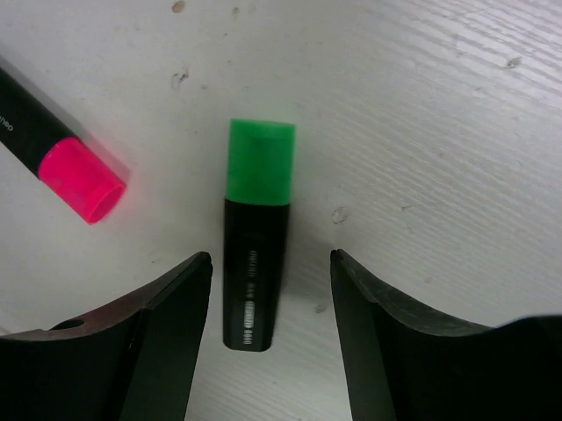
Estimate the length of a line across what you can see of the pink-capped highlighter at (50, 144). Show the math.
Physical size ≈ 2.5 cm
Endpoints: (28, 169), (66, 127)
Apparent size = √((66 - 28)² + (169 - 127)²) = 57 px
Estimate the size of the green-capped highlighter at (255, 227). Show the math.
Physical size ≈ 10.3 cm
Endpoints: (247, 349), (263, 121)
Apparent size = √((263 - 247)² + (349 - 121)²) = 229 px
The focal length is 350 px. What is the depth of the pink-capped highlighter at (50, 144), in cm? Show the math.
Distance from the camera = focal length × physical size / apparent size = 350 × 2.5 / 57 = 15.4 cm
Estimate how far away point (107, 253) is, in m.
0.178
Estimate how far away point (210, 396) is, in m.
0.189
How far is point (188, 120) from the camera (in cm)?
15.1
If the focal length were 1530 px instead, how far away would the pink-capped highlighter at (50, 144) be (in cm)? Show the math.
Distance from the camera = focal length × physical size / apparent size = 1530 × 2.5 / 57 = 67.1 cm
